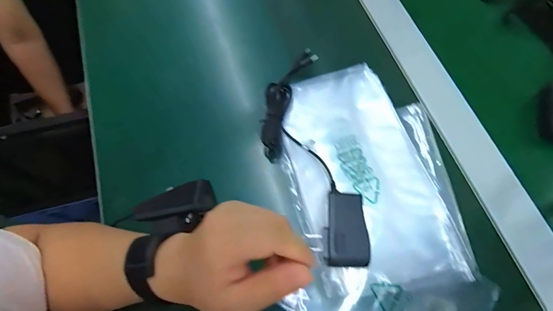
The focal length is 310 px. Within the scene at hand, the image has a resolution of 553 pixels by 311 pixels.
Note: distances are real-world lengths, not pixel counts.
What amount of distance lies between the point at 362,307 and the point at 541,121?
317 millimetres

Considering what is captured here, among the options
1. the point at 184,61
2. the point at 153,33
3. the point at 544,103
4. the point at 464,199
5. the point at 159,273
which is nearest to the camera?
the point at 159,273

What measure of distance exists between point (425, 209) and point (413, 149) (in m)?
0.07

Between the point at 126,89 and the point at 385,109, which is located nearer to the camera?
the point at 385,109

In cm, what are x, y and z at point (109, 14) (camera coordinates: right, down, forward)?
(-31.5, -26.6, 59.0)

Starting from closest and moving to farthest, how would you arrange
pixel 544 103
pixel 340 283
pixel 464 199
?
pixel 340 283
pixel 464 199
pixel 544 103

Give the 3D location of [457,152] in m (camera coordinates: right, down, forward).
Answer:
(0.211, -0.003, 0.364)

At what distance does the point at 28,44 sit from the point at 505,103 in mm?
873

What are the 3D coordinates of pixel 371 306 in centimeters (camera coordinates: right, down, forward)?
(9.3, 14.8, 30.6)

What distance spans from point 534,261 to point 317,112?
27.4 centimetres

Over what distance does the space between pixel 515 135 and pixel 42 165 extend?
752mm

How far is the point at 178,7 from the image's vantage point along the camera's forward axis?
0.60 meters

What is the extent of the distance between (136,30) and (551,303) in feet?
2.47

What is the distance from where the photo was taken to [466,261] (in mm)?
316

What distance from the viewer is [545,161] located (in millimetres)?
364

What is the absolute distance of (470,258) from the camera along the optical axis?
0.32m

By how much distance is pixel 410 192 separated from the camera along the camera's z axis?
0.34 metres

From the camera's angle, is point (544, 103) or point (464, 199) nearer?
point (464, 199)

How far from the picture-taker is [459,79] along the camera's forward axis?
39.4 centimetres

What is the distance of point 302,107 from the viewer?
38.8 cm

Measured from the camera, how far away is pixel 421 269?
0.32 m

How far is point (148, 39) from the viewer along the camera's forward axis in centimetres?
65.5

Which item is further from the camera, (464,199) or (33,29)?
(33,29)
